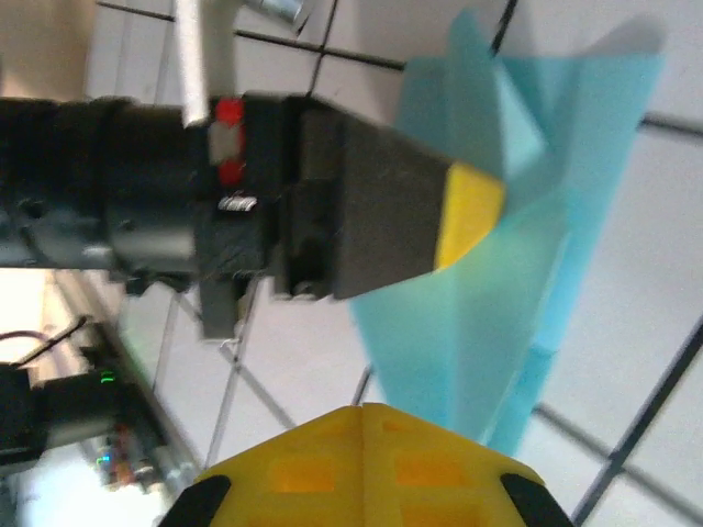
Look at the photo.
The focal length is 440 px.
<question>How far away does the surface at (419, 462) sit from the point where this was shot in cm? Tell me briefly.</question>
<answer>In this image, the depth of the surface at (419, 462) is roughly 7.1 cm.</answer>
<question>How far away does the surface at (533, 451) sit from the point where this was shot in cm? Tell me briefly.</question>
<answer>In this image, the depth of the surface at (533, 451) is roughly 15.7 cm.</answer>
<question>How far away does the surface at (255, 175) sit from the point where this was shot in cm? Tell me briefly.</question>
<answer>In this image, the depth of the surface at (255, 175) is roughly 10.5 cm.</answer>
